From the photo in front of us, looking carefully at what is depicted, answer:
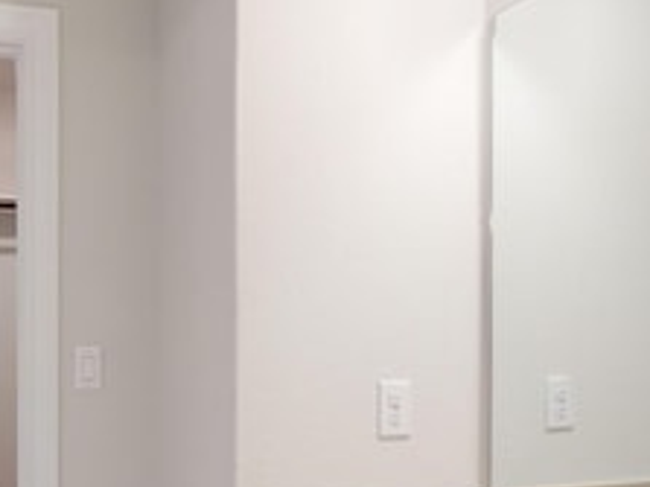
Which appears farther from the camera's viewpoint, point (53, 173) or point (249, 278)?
point (53, 173)

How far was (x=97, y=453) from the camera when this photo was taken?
1852 millimetres

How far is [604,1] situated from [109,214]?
3.91 feet

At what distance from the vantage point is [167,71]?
1945mm

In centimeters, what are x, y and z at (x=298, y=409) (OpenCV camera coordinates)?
(-7, 35, 149)

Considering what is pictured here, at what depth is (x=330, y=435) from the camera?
1520mm

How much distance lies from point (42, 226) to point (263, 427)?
85 centimetres

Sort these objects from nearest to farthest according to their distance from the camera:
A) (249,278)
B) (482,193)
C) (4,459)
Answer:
(249,278)
(482,193)
(4,459)

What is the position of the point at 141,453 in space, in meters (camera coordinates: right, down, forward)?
(-0.52, 0.60, 1.92)

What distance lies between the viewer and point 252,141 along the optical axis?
4.93ft

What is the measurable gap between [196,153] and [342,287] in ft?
1.57

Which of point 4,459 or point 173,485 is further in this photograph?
point 4,459

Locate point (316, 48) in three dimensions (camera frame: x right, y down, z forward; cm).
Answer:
(-4, -40, 158)

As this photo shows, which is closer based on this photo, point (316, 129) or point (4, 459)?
point (316, 129)

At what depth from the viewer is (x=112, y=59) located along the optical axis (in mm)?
1986

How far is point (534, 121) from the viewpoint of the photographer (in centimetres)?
172

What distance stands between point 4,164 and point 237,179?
3.15 meters

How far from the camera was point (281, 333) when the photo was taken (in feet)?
4.87

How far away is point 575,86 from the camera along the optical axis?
1.69 metres

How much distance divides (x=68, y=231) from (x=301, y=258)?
73cm

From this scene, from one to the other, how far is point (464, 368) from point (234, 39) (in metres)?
0.87

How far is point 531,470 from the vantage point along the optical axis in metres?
1.63

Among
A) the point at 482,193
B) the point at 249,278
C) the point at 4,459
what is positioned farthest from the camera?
the point at 4,459
